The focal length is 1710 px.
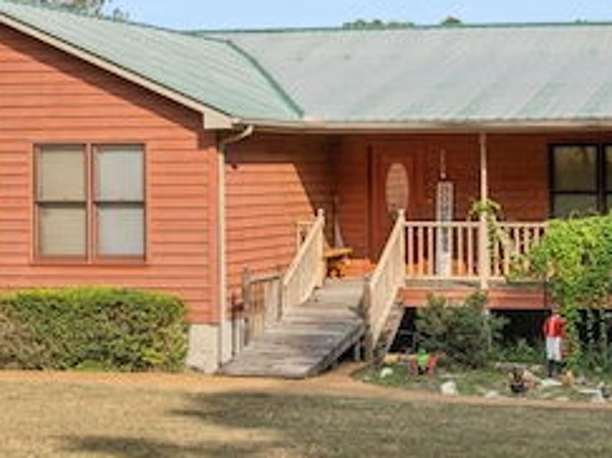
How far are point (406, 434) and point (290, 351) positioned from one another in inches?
251

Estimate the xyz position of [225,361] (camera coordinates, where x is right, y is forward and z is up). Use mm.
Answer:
(-1087, 23146, -1780)

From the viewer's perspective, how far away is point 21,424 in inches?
654

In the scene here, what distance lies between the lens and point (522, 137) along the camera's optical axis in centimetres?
2741

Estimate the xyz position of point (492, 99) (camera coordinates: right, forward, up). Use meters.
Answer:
(2.87, 26.34, 2.00)

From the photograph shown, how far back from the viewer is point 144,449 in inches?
592

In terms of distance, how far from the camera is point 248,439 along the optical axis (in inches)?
623

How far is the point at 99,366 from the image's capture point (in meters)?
22.7

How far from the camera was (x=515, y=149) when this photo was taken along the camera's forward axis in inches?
1081

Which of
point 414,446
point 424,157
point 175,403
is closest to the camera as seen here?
point 414,446

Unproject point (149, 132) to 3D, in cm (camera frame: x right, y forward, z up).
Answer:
(-216, 2361, 134)

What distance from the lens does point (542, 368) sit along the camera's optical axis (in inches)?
912

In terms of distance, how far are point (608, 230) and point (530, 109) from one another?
9.06 feet

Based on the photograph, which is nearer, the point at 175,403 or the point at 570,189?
the point at 175,403

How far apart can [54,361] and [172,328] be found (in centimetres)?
163

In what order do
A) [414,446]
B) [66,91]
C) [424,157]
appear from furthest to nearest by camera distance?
[424,157], [66,91], [414,446]

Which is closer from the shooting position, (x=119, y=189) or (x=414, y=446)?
(x=414, y=446)

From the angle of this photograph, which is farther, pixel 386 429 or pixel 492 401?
pixel 492 401

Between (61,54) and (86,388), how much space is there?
580 centimetres

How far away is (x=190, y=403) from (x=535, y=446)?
456cm

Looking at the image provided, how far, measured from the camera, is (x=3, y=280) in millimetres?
24328

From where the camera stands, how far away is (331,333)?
23.1 metres

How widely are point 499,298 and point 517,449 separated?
9.59 m
